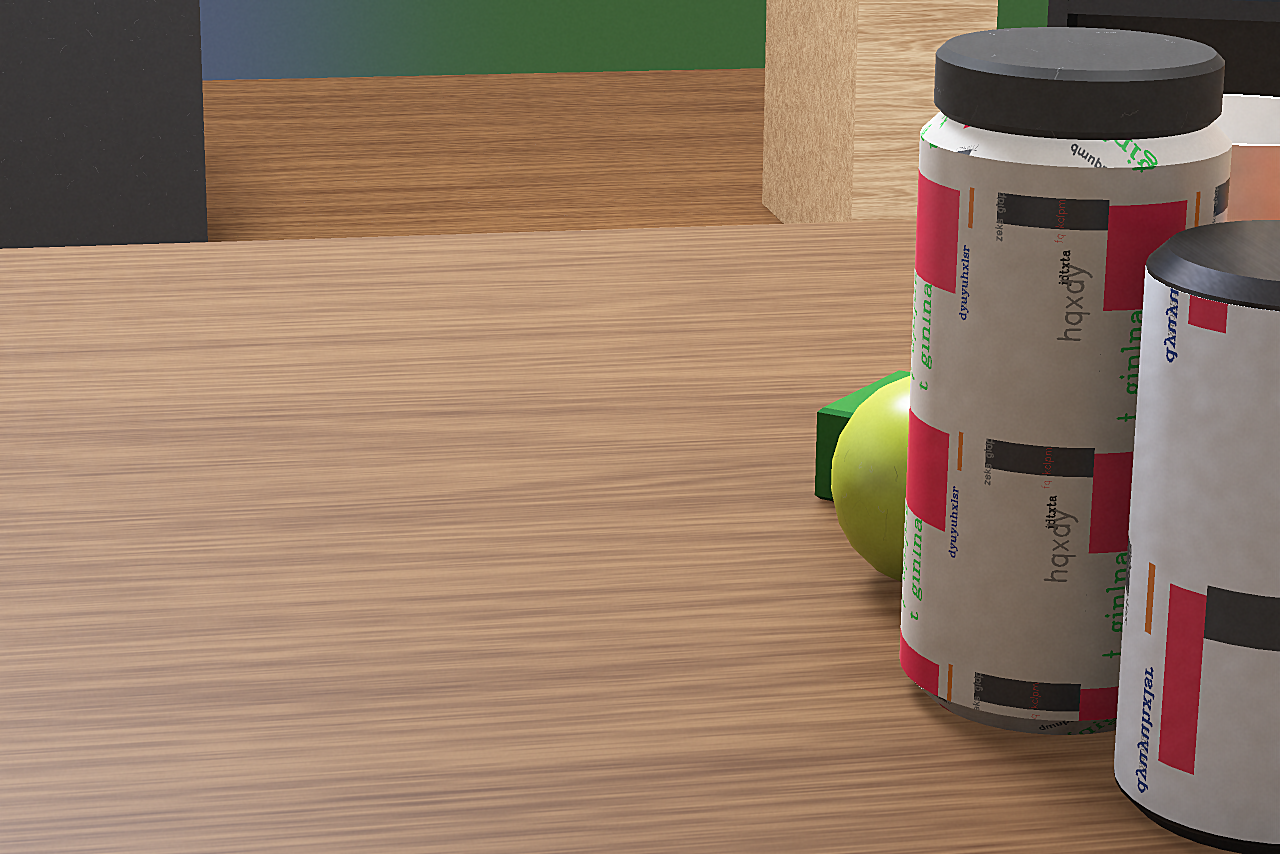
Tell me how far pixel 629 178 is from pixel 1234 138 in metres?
3.437

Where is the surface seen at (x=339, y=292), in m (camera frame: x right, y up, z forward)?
(-0.110, 0.049, 1.034)

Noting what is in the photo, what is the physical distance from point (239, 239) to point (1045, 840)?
341.3 centimetres

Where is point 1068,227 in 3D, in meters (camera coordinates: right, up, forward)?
(0.092, 0.043, 0.606)

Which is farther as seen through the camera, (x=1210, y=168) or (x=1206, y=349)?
(x=1210, y=168)

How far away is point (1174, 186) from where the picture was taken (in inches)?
23.92

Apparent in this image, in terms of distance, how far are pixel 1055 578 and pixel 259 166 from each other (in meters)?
3.864

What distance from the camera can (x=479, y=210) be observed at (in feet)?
13.517

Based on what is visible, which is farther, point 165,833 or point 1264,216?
point 1264,216

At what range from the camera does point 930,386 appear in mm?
637

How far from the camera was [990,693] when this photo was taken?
64.1 centimetres

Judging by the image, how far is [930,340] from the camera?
63.5 cm

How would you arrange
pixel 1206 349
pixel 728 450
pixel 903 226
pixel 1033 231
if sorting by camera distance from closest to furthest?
pixel 1206 349 → pixel 1033 231 → pixel 728 450 → pixel 903 226

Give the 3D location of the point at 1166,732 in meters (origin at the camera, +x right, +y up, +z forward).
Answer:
(0.109, -0.063, 0.587)

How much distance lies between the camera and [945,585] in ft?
2.110

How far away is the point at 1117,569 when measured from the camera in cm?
62.9

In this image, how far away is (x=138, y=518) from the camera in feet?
2.579

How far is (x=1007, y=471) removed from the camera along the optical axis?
2.052 feet

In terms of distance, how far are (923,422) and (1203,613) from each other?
0.306 feet

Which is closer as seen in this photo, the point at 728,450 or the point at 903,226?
the point at 728,450

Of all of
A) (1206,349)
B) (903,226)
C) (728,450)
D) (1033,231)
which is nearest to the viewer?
(1206,349)

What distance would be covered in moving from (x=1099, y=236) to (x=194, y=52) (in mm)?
3072

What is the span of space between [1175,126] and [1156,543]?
0.092 m
